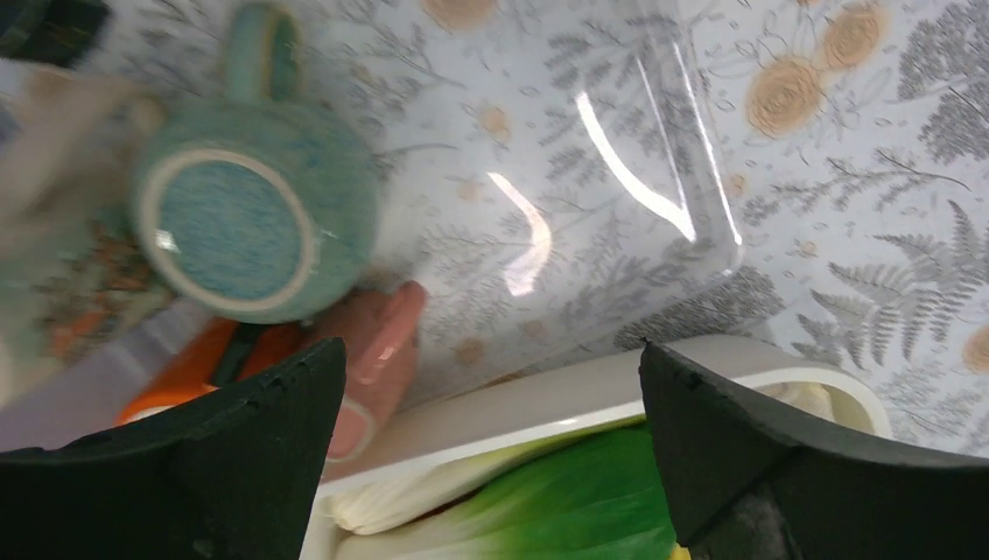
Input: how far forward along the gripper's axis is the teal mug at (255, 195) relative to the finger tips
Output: about 7.7 centimetres
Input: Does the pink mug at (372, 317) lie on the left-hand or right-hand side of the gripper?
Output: left
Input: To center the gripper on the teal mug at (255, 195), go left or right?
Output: left
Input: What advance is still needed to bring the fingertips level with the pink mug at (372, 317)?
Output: about 8.5 centimetres
